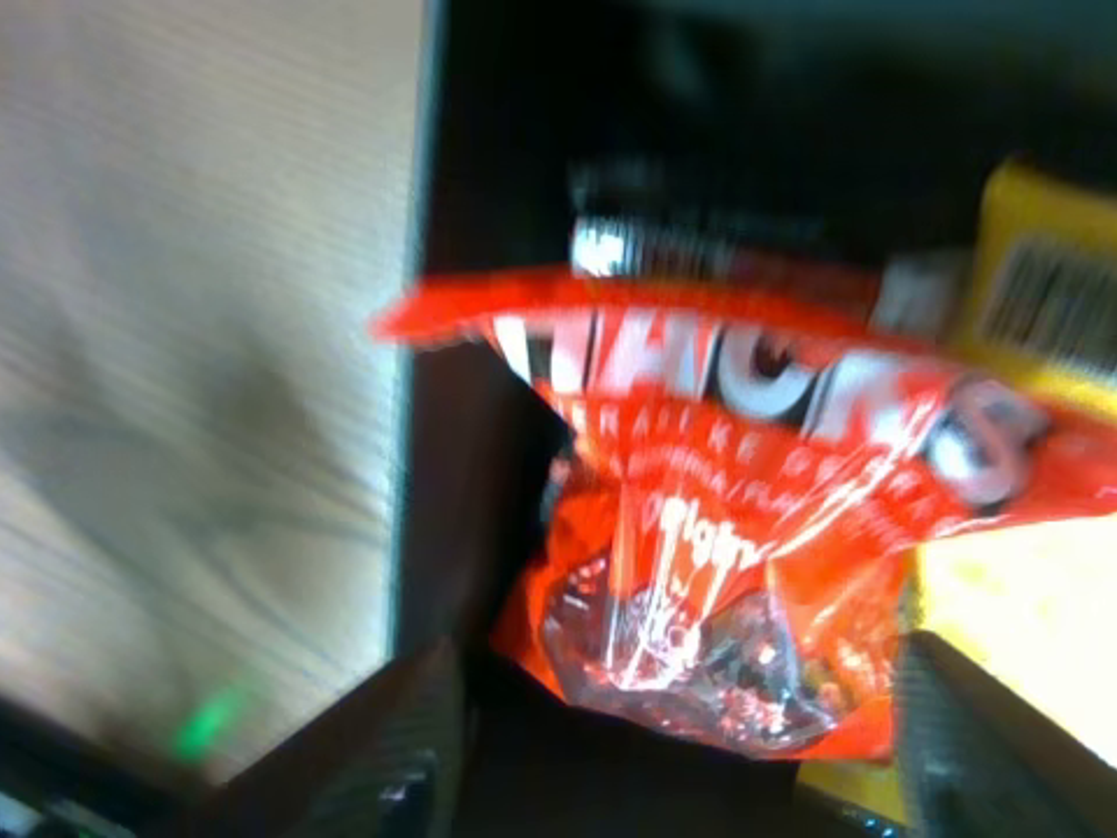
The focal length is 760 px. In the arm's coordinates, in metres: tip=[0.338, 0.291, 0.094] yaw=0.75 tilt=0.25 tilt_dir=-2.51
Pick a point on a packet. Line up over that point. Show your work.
Packet: at (797, 445)
Going straight down, the gripper lands at: (736, 503)
Gap right in the image: about 0.010 m
Gap up in the image: about 0.014 m
Image right, in the arm's axes = (cos(yaw), sin(yaw)) = (cos(0.75), sin(0.75)) = (0.732, 0.682)
Image up, in the arm's axes = (-sin(yaw), cos(yaw)) = (-0.682, 0.732)
Move = gap right * image right + gap up * image up = 0.010 * (0.732, 0.682) + 0.014 * (-0.682, 0.732) = (-0.002, 0.017) m
Goal = tip + move = (0.338, 0.291) + (-0.002, 0.017) = (0.336, 0.308) m
Distance to move = sqrt((-0.002)^2 + 0.017^2) = 0.017 m
Lined up before moving (within 0.02 m)? 0.017 < 0.02, so yes
